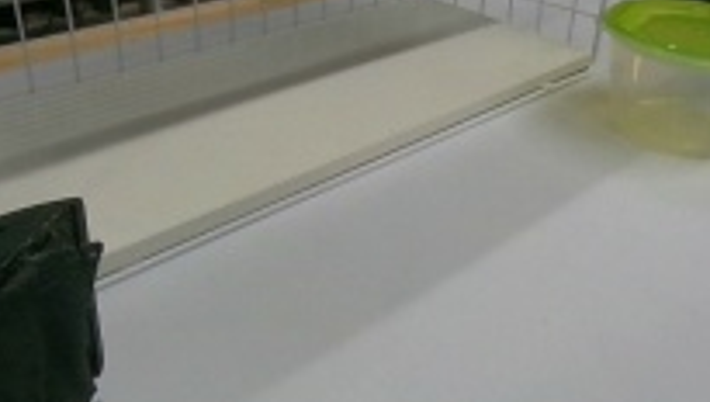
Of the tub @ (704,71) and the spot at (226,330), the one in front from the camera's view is the spot at (226,330).
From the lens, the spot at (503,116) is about 17.2 in away.
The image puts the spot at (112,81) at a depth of 16.7 in.
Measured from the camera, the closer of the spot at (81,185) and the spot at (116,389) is the spot at (116,389).
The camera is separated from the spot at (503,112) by 17.2 in.
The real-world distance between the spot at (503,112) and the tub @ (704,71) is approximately 4.5 in.
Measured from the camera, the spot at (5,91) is 16.6 in away.
